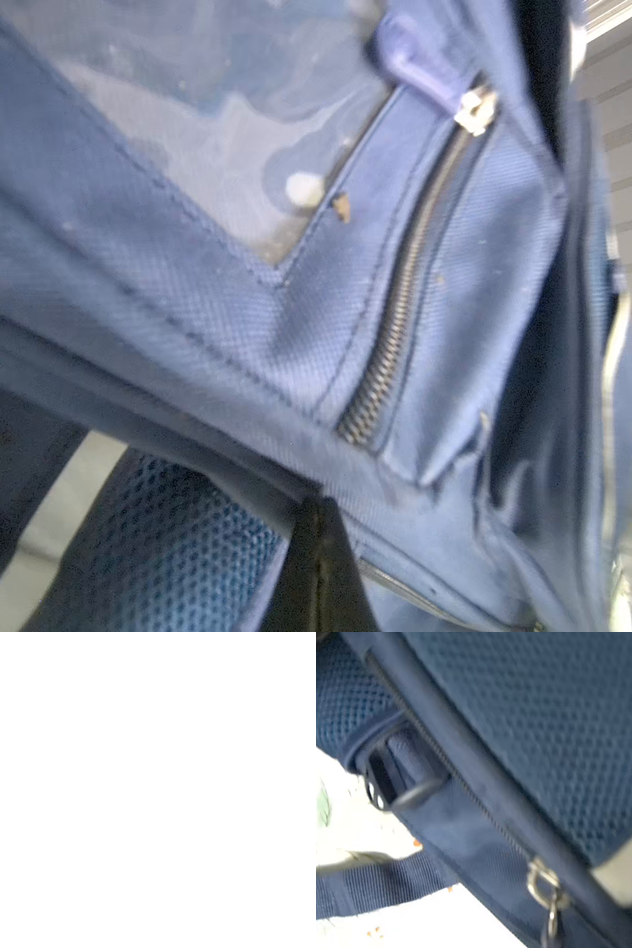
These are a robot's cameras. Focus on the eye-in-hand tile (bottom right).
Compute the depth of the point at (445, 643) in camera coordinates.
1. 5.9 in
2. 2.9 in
2. 2.9 in
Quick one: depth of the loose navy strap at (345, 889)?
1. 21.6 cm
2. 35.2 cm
1. 21.6 cm
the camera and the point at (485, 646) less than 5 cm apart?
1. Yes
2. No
2. No
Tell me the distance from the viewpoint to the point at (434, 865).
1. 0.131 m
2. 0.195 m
2. 0.195 m
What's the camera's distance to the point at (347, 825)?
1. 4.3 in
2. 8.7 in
2. 8.7 in
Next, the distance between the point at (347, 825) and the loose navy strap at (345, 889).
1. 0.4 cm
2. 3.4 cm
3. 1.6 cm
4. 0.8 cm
2. 3.4 cm
